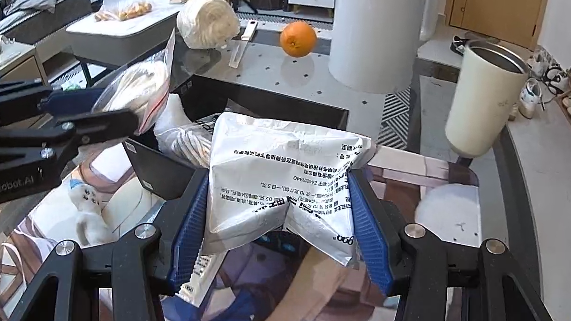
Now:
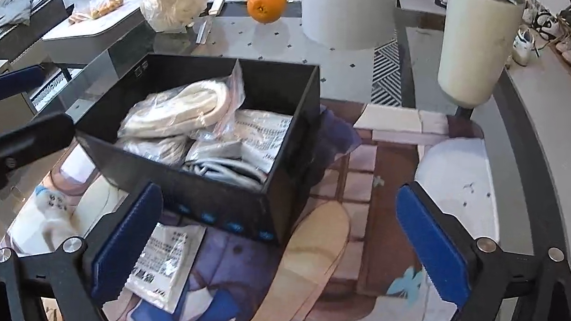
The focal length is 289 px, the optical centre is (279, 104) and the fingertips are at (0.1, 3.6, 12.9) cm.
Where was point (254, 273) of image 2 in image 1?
[274, 278]
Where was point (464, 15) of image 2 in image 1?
[475, 77]
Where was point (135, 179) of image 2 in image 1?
[174, 183]
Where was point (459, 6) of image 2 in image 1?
[471, 69]
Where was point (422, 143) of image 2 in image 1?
[424, 184]
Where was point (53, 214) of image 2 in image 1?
[87, 207]
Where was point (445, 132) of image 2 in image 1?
[445, 177]
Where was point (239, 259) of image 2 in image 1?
[261, 265]
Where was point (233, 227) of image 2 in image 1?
[262, 237]
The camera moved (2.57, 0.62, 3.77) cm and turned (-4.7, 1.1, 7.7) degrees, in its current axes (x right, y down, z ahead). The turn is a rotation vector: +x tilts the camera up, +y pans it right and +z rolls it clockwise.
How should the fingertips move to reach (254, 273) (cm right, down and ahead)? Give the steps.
Same point in image 1: (274, 278)
Lens distortion: too large to triangulate
Depth by eye ~ 16.8 cm
Right of the camera ~ -1.7 cm
Down from the camera ~ 11.2 cm
Offset = (right, down, depth) - fingertips = (-1.7, 11.2, 16.8) - (0.1, 3.6, 12.9) = (-1.8, 7.6, 3.9) cm
Between the fingers? no
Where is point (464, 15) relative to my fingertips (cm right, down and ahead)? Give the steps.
Same point in image 1: (475, 77)
Lens distortion: too large to triangulate
Depth by eye ~ 21.2 cm
Right of the camera ~ 16.7 cm
Down from the camera ~ -8.1 cm
Offset = (right, down, depth) - fingertips = (16.7, -8.1, 21.2) - (0.1, 3.6, 12.9) = (16.6, -11.7, 8.3) cm
Between the fingers? no
